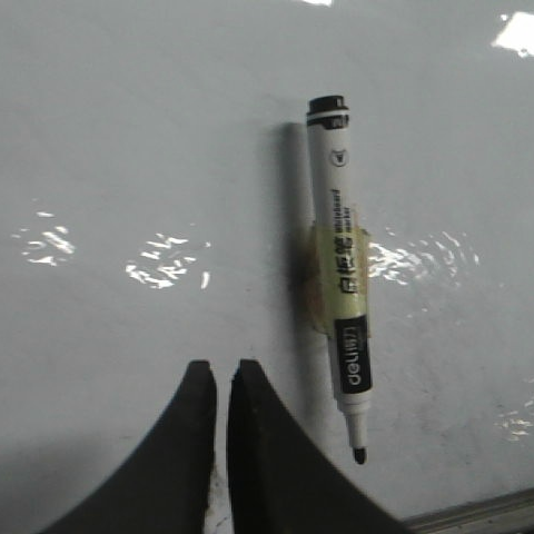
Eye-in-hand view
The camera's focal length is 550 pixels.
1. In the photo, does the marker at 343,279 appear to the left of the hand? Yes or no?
No.
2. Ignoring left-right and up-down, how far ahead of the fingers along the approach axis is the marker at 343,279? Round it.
0.08 metres.
